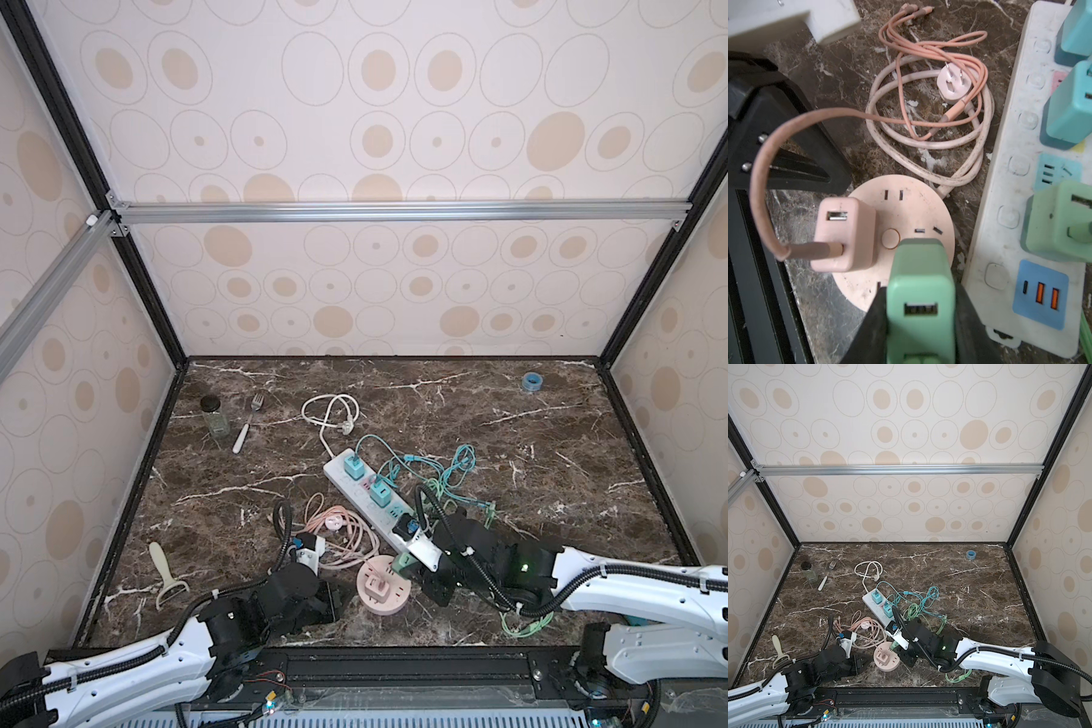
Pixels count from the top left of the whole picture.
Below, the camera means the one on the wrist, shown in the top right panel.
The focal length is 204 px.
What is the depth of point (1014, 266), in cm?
14.7
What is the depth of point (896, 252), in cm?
10.0
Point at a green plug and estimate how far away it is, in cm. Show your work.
Position in the image: (920, 274)
Edge pixels: (886, 301), (956, 301)
Span in pixels = 956 − 886 = 70 px
Real span ≈ 2.5 cm
Depth = focal length × real span ÷ span in pixels = 204 × 2.5 ÷ 70 = 7.3 cm
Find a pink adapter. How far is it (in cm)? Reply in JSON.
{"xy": [844, 232], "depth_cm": 11.7}
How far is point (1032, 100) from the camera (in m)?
0.186
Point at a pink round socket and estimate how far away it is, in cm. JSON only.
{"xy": [914, 211], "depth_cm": 16.4}
